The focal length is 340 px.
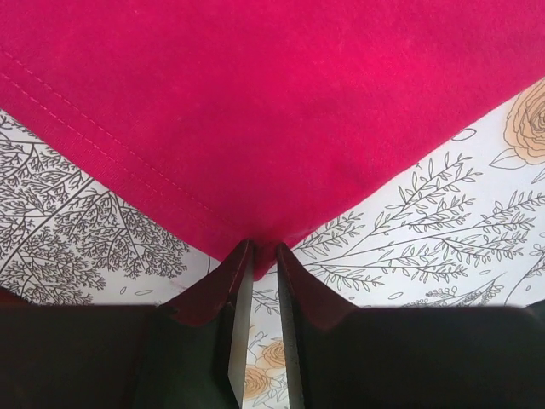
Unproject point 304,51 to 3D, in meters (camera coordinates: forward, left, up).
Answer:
(0.107, -0.012, 0.050)

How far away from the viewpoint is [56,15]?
0.324 feet

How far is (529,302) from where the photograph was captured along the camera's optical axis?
190 millimetres

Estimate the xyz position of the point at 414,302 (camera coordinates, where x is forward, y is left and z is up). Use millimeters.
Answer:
(182, -81, -52)

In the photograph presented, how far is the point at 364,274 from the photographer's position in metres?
0.167

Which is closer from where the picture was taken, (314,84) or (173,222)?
(314,84)

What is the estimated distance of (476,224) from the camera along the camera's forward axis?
6.08 inches

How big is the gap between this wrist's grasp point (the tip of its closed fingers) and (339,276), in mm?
45

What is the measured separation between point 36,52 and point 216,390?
112mm

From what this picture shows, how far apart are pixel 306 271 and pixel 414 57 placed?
7.9 cm

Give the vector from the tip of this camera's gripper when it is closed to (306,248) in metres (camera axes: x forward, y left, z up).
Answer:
(0.005, -0.020, -0.001)

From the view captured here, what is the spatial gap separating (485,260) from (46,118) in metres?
0.204

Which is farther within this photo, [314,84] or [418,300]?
[418,300]

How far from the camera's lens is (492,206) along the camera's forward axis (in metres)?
0.150

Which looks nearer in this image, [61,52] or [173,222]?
[61,52]

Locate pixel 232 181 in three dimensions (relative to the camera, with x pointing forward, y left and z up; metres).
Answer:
(0.132, 0.013, 0.010)

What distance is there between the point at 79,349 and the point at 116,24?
10.2cm

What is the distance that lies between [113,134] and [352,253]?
11.4 centimetres

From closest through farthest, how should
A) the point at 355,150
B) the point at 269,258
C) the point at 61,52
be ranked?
the point at 61,52 < the point at 355,150 < the point at 269,258

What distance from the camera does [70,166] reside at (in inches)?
4.91

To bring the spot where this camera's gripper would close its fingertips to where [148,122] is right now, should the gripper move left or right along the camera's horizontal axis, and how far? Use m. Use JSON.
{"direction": "left", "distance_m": 0.040}

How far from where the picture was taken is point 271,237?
0.146 metres

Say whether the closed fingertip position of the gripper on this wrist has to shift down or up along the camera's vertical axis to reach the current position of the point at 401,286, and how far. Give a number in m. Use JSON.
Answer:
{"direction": "down", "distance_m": 0.023}

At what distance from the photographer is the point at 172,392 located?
0.041 metres

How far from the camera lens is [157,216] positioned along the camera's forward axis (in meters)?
0.138

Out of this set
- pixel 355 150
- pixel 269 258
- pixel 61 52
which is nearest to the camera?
pixel 61 52

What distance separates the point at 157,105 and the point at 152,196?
1.42 inches
